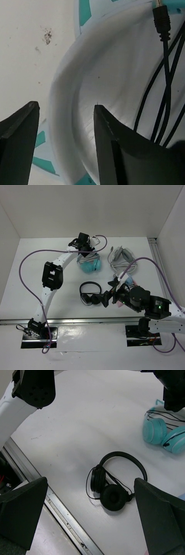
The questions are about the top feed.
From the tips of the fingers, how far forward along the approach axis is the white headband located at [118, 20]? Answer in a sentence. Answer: Only counting the approach direction, the white headband located at [118, 20] is forward of the fingertip plane by 0.044 m.
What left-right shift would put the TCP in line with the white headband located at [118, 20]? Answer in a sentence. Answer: The side offset from the fingertips to the white headband located at [118, 20] works out to 0.036 m right.
